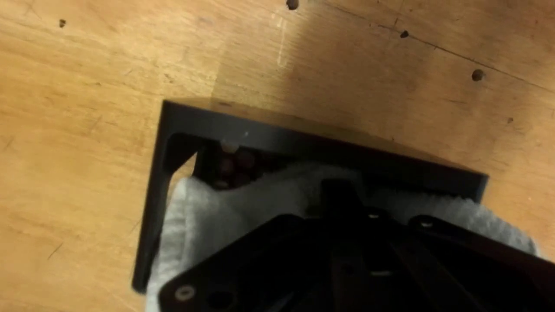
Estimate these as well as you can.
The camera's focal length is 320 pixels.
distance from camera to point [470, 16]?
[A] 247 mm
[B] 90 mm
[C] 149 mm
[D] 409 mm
A
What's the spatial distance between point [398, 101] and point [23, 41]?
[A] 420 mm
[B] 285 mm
B
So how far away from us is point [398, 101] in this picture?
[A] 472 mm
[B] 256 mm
B
